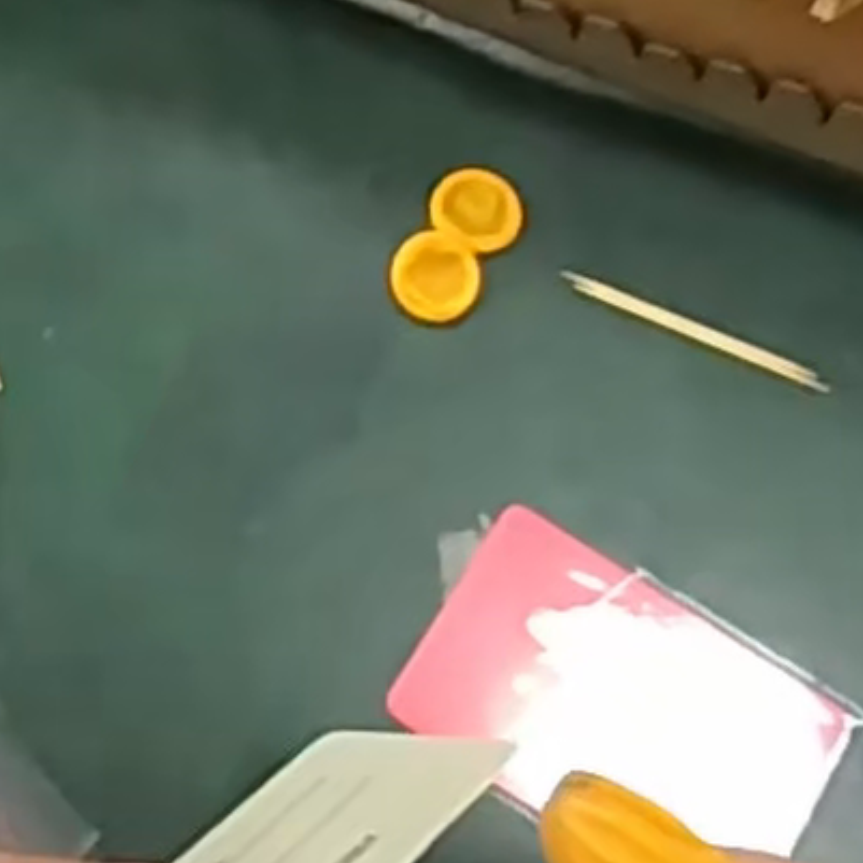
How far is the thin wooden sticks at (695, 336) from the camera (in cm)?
34.8
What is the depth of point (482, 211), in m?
0.35
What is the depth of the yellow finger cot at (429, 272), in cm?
34.7
